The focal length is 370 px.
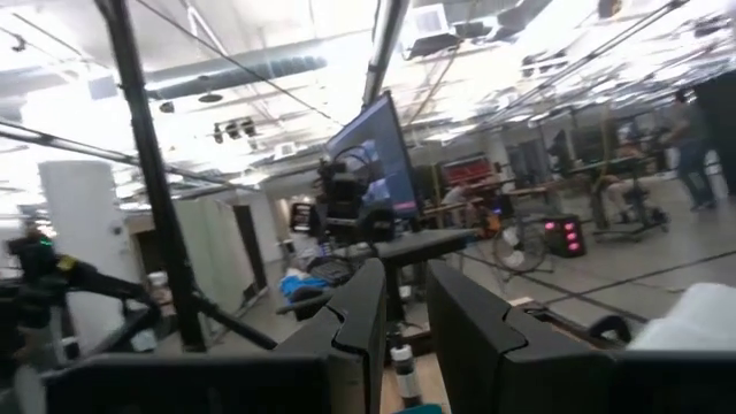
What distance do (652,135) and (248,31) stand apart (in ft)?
15.520

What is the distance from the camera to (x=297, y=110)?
5.144 m

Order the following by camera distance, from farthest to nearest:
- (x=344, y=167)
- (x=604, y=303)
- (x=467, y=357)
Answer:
(x=604, y=303) → (x=344, y=167) → (x=467, y=357)

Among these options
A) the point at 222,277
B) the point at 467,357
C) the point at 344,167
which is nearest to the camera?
the point at 467,357

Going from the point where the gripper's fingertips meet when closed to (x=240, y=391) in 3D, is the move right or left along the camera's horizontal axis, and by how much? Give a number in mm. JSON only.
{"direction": "left", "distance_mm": 23}

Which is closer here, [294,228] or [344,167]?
[294,228]

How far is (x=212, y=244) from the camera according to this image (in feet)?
14.399

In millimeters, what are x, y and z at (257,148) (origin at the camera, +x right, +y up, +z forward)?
(-1552, 838, 5174)

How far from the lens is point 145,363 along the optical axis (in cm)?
3.6

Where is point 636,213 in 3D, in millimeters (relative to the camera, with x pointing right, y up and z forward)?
(3128, -45, 4335)

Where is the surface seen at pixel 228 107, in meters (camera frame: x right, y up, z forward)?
(-1.868, 1.351, 4.942)

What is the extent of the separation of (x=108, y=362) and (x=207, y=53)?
4.247 m

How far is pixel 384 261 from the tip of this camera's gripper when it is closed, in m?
1.194

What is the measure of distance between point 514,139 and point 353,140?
3862 mm

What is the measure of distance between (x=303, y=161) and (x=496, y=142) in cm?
261.9

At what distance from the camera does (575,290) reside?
3151mm

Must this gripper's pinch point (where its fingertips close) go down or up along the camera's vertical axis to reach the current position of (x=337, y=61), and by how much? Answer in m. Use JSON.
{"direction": "up", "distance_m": 1.514}

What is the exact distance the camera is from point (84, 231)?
149.51 inches

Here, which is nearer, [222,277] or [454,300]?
[454,300]

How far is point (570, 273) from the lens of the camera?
11.652 feet

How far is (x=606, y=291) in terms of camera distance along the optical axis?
2992mm

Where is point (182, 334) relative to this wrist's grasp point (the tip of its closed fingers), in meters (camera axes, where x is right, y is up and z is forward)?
(-0.381, -0.229, 0.628)

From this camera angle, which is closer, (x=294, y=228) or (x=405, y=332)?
(x=294, y=228)

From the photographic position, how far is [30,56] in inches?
122.96

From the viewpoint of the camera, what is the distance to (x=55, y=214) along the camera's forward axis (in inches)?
142.44

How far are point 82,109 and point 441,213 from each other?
13.417 ft

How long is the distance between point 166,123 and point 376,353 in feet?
17.454
